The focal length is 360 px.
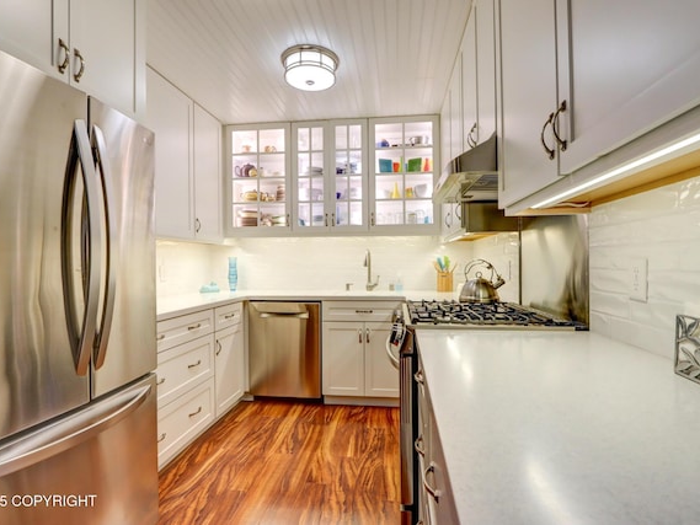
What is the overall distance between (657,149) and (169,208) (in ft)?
8.52

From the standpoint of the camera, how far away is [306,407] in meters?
2.84

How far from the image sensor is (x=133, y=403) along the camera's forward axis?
1330 millimetres

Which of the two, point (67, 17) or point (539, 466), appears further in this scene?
point (67, 17)

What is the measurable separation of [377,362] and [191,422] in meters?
1.35

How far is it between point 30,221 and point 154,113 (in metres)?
1.62

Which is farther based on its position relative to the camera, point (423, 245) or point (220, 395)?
point (423, 245)

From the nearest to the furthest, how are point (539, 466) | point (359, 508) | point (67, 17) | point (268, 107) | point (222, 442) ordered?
point (539, 466) → point (67, 17) → point (359, 508) → point (222, 442) → point (268, 107)

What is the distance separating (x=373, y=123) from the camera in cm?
309

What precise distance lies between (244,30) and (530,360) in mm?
2069

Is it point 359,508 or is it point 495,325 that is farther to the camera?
point 359,508

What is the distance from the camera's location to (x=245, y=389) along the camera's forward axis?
9.58 ft

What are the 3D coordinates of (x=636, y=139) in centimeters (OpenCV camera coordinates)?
(45, -19, 55)

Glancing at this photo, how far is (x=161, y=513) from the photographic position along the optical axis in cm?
164

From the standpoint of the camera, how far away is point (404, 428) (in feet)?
5.23

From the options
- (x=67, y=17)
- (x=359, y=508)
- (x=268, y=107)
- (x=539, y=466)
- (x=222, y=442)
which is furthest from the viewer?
(x=268, y=107)

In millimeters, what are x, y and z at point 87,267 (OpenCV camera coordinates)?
(-813, 15, 1119)

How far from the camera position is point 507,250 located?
2.27 metres

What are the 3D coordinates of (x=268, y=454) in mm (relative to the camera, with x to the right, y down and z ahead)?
(-480, 1138, 2120)

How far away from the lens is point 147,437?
4.74ft

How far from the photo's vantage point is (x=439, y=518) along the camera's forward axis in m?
0.66

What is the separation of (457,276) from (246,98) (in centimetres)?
229

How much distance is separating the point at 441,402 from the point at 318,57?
207 centimetres
